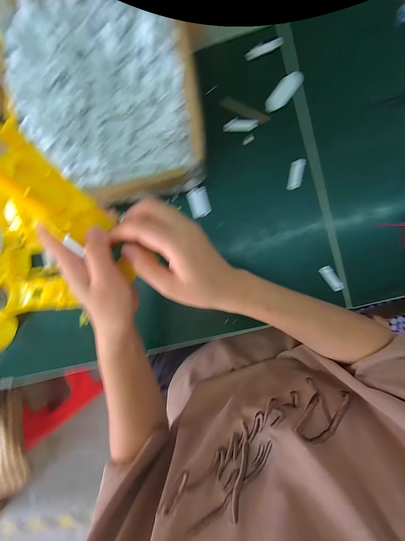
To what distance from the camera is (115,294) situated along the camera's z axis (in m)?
0.216

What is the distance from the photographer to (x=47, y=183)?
7.59 inches

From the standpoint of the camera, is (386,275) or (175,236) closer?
(175,236)

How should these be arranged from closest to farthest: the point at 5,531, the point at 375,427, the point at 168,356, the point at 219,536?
the point at 219,536, the point at 375,427, the point at 168,356, the point at 5,531

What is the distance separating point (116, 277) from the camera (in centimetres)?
21.4

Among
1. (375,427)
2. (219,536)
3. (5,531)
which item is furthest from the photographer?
(5,531)

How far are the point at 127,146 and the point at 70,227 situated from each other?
0.146m

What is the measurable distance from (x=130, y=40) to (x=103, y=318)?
313 mm

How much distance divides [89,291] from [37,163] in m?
0.108

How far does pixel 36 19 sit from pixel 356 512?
0.514 meters

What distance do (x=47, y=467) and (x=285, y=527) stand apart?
1708 mm

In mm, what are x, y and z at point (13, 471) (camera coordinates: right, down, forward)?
(-565, 598, 714)

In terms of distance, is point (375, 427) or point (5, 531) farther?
point (5, 531)

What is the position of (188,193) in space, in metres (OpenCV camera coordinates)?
(-0.020, -0.107, 0.334)

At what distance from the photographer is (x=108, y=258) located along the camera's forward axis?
0.681ft

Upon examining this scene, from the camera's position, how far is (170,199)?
13.57 inches

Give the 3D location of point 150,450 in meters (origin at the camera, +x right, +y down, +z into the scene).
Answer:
(-0.063, 0.216, 0.289)

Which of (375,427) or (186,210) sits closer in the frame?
(375,427)

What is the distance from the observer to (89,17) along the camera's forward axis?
10.36 inches

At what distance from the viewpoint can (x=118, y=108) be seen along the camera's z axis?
0.293m

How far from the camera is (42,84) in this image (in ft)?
0.882

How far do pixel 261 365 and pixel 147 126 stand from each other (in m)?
0.356

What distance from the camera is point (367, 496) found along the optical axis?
0.512 feet
